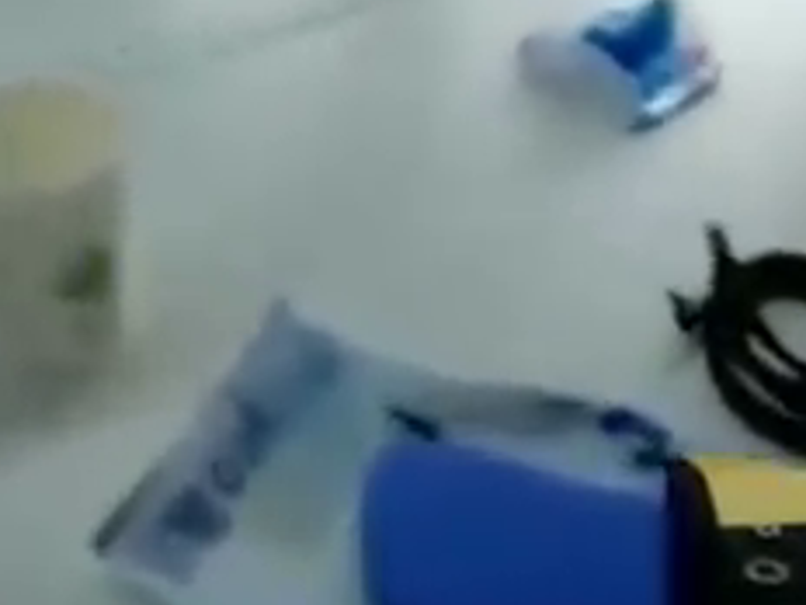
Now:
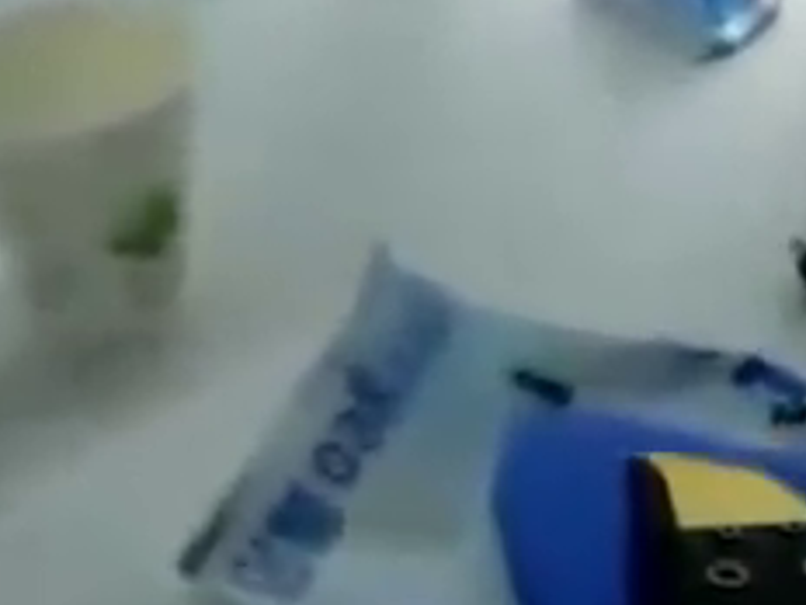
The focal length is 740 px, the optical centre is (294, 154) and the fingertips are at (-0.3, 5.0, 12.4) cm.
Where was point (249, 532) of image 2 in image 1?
[147, 526]
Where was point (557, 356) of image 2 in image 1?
[430, 398]
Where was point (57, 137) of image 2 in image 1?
[14, 200]
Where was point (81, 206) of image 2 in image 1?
[32, 258]
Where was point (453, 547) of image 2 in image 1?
[319, 550]
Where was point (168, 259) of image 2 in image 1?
[106, 304]
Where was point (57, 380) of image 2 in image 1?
[16, 398]
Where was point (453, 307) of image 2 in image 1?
[341, 353]
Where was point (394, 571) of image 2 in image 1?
[273, 566]
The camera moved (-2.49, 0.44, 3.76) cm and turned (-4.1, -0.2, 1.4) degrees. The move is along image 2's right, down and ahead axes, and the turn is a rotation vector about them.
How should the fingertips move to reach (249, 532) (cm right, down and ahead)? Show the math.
In image 1: (147, 526)
Lens distortion: too large to triangulate
Estimated depth ~ 14.1 cm
Right of the camera ~ -0.9 cm
Down from the camera ~ 8.0 cm
From the fingertips = (right, down, depth) - fingertips = (-0.9, 8.0, 14.1) - (-0.3, 5.0, 12.4) = (-0.6, 3.0, 1.7) cm
Between the fingers? no
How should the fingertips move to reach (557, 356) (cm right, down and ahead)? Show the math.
In image 1: (430, 398)
Lens distortion: too large to triangulate
Estimated depth ~ 18.6 cm
Right of the camera ~ 7.1 cm
Down from the camera ~ 5.5 cm
From the fingertips = (right, down, depth) - fingertips = (7.1, 5.5, 18.6) - (-0.3, 5.0, 12.4) = (7.4, 0.5, 6.2) cm
Between the fingers? no
